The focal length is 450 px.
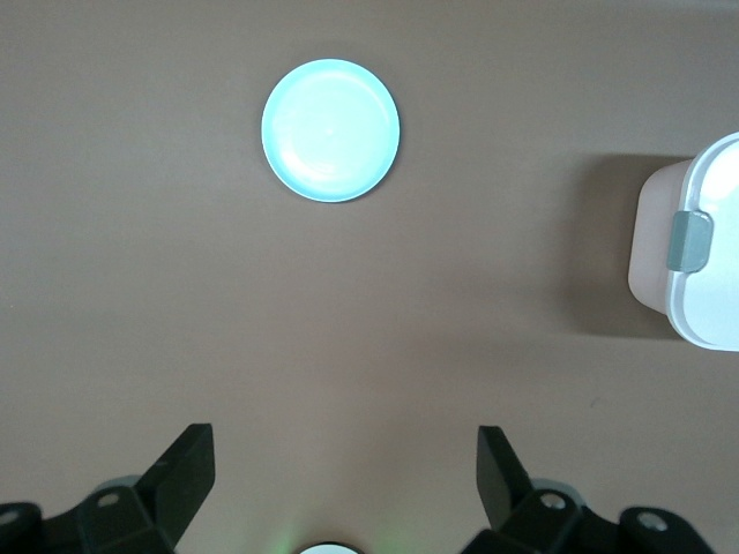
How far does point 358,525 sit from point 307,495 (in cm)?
9.5

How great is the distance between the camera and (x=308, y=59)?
60.2 cm

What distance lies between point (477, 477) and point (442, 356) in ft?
1.678

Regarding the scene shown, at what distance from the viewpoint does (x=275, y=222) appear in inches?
25.03

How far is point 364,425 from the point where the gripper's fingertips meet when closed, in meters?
0.540

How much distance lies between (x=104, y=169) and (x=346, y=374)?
455 millimetres

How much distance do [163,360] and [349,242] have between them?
1.093 ft

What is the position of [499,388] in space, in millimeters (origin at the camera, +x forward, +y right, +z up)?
(668, 189, -159)

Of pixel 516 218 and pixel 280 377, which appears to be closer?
pixel 516 218

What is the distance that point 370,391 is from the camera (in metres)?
0.672

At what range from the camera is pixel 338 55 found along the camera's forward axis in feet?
1.969

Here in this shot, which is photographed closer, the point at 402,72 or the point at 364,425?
the point at 402,72

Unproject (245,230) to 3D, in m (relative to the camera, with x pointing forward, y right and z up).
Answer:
(0.638, -0.182, 0.074)

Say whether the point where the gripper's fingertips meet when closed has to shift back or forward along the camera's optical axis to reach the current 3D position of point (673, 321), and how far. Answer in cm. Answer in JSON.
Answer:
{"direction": "forward", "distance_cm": 33.5}

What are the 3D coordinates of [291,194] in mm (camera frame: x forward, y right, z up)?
(629, -115, 123)

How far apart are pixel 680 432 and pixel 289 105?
0.748m

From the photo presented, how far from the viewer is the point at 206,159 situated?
0.624 m

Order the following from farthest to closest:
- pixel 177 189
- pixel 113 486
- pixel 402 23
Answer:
1. pixel 177 189
2. pixel 402 23
3. pixel 113 486

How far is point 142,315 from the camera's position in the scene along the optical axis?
0.661 m

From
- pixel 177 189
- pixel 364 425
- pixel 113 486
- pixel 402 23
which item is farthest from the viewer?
pixel 364 425

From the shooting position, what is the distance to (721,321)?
1.603 feet

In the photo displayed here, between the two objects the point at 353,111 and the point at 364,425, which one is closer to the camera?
the point at 353,111

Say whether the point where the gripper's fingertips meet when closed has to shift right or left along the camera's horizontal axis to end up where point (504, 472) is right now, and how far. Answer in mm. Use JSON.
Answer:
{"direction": "right", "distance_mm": 45}

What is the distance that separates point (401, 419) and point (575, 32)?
0.592 meters

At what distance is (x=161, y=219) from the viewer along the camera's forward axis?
2.094ft

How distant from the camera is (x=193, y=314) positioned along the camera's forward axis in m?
0.659

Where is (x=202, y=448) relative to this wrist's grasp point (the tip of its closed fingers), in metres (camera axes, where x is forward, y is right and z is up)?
(-0.022, -0.044, 0.009)
